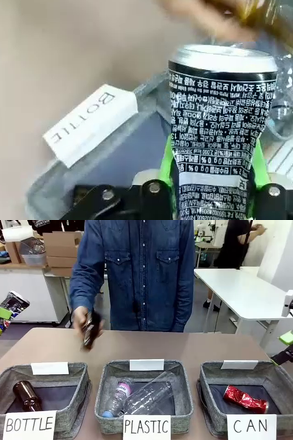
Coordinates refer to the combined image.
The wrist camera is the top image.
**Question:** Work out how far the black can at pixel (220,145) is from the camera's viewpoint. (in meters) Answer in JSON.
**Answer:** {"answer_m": 0.11}

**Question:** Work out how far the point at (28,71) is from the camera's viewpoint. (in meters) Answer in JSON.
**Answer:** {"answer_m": 0.49}

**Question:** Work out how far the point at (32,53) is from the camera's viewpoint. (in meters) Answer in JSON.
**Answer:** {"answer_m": 0.50}

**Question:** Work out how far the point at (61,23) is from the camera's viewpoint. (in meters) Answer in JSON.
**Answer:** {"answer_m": 0.53}

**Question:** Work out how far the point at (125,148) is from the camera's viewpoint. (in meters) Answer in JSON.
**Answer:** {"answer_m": 0.47}

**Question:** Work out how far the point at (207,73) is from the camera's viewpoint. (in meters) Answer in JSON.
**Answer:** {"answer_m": 0.10}

